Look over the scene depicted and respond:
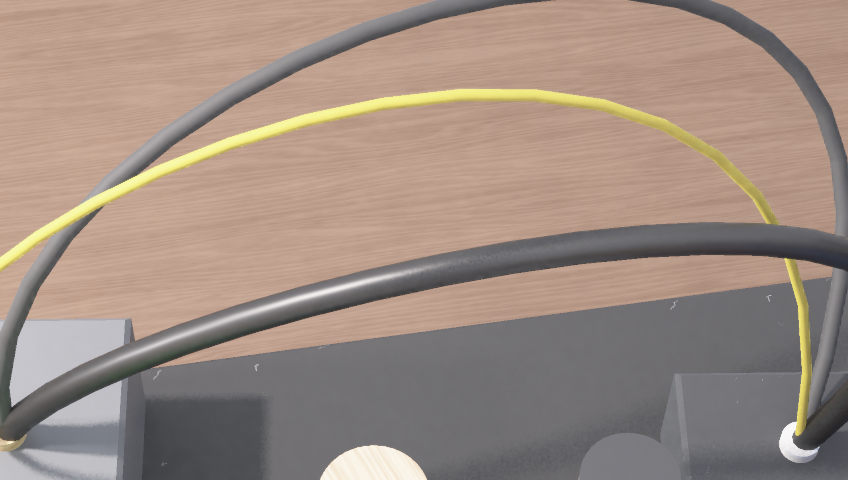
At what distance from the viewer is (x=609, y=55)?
1.85m

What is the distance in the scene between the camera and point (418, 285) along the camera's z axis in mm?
681

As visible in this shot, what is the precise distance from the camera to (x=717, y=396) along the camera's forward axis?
81.2cm

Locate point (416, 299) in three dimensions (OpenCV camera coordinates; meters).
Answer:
(-0.006, 0.046, 1.710)

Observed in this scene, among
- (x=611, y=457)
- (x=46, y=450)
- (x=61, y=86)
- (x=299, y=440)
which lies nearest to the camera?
(x=611, y=457)

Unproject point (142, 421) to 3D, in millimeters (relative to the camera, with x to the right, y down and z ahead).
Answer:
(-108, 70, 848)

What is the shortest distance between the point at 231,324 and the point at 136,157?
6.1 centimetres

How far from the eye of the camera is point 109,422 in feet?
2.56

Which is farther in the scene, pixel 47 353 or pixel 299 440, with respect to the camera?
pixel 299 440

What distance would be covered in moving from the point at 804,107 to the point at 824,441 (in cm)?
105.8

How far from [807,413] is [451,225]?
95.9 centimetres

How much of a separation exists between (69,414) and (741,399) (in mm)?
244

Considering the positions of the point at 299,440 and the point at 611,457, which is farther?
the point at 299,440

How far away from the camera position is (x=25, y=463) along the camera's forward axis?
2.534 feet

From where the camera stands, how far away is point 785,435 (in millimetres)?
798

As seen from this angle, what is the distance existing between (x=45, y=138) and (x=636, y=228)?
3.850 feet

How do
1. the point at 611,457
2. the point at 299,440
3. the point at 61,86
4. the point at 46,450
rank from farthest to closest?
1. the point at 61,86
2. the point at 299,440
3. the point at 46,450
4. the point at 611,457

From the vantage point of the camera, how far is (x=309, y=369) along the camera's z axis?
0.87 meters

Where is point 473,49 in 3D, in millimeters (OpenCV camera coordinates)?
(41, -159, 1847)

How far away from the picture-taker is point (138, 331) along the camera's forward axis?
1.69 meters

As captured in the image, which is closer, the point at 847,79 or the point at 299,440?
the point at 299,440

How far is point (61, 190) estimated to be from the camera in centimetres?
175.9
